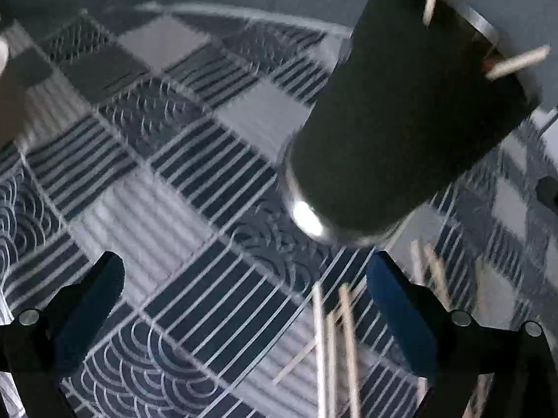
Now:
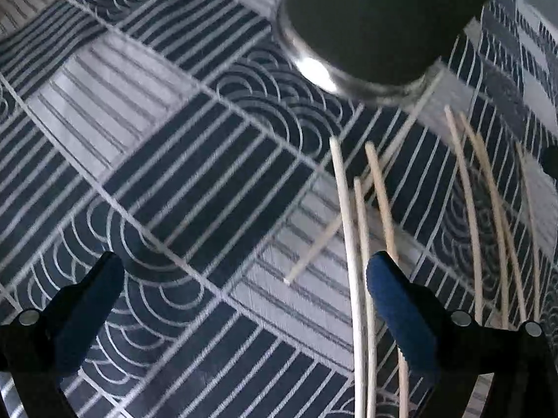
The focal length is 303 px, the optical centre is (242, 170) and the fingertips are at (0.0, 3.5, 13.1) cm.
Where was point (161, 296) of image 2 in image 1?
[187, 389]
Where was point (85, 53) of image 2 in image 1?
[120, 186]
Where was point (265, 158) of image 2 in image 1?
[265, 296]
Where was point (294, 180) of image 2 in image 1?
[285, 313]
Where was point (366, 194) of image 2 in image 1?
[337, 321]
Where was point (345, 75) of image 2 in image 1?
[332, 227]
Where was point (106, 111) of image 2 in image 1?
[141, 247]
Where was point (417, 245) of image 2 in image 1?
[373, 353]
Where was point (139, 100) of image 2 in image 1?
[169, 241]
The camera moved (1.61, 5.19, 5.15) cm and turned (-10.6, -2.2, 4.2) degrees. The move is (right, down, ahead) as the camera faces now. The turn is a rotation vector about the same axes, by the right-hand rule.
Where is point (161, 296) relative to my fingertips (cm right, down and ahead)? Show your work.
Match in image 1: (187, 389)
Lens distortion: noticeable, but triangulation still works here
Without the rotation = (187, 389) rotated by (10.6, 2.2, -4.2) degrees = (217, 315)
Parallax in x = 217 - 161 = 56 px
Pixels from centre = 217 - 242 = -25 px
Depth = (focal length * move right - pixels from centre * move ahead) / parallax = (303 * 1.61 - (-25) * 5.15) / 56 = (487.83 - (-128.75)) / 56 = 616.58 / 56 = 11.0 cm
Right of the camera: about -3.2 cm
Down from the camera: about 5.0 cm
Offset = (right, down, depth) - fingertips = (-3.2, 5.0, 11.0) - (0.0, 3.5, 13.1) = (-3.2, 1.5, -2.1) cm
Is that point where the fingertips would close? maybe
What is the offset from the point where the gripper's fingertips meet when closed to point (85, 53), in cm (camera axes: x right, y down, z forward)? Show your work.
Match in image 1: (120, 186)
Lens distortion: too large to triangulate
Estimated depth: about 15.9 cm
Right of the camera: about -9.7 cm
Down from the camera: about -7.3 cm
Offset = (right, down, depth) - fingertips = (-9.7, -7.3, 15.9) - (0.0, 3.5, 13.1) = (-9.7, -10.8, 2.8) cm
Is that point where the fingertips would close? no
